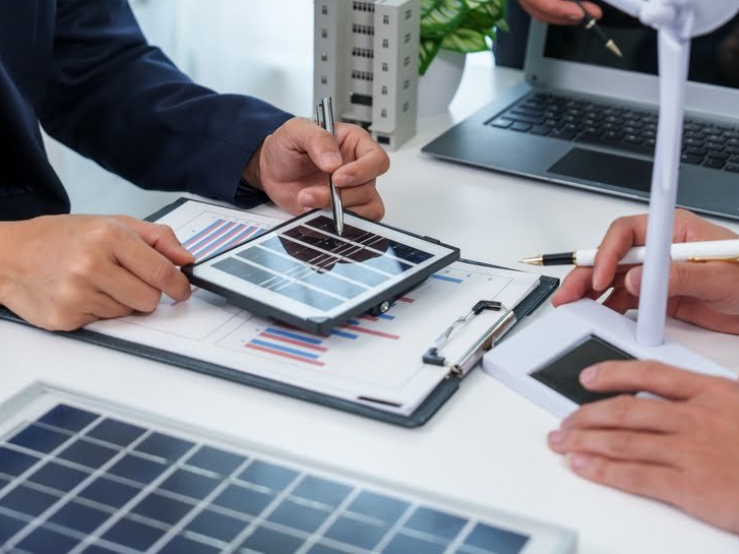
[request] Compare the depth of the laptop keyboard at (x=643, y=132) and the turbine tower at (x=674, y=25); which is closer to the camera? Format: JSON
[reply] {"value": "turbine tower"}
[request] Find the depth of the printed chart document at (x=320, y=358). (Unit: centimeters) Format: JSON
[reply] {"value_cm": 95.0}
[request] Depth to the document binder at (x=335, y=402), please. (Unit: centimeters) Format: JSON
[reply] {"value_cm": 91.1}
